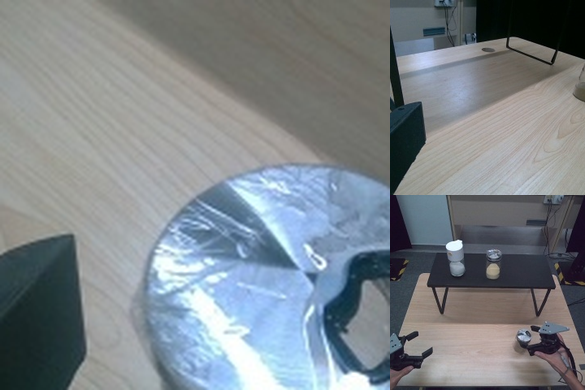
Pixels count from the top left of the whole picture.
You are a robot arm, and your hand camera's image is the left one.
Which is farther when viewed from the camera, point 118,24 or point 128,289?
point 118,24

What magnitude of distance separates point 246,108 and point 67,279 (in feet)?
1.071

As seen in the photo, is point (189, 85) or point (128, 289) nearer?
point (128, 289)

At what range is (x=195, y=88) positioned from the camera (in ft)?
1.419

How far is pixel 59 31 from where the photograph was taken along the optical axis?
20.73 inches

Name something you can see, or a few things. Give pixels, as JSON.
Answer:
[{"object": "silver lid", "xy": [304, 301]}]

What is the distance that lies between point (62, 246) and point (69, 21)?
1.596 ft

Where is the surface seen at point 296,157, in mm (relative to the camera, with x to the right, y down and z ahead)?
(67, -25, 359)

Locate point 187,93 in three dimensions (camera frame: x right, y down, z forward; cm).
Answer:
(-0.4, -7.7, 42.9)

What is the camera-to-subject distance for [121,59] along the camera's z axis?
0.478 meters

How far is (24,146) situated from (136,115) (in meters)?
0.081

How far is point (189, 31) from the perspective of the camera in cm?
49.4

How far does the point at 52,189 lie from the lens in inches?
14.67

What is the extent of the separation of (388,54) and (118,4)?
0.266m

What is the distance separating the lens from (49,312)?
0.085m

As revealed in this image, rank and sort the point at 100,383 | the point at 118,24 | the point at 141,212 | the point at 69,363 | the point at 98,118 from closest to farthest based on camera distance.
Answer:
the point at 69,363 → the point at 100,383 → the point at 141,212 → the point at 98,118 → the point at 118,24

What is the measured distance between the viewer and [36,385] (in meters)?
0.081

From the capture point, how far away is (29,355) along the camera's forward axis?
0.078 meters
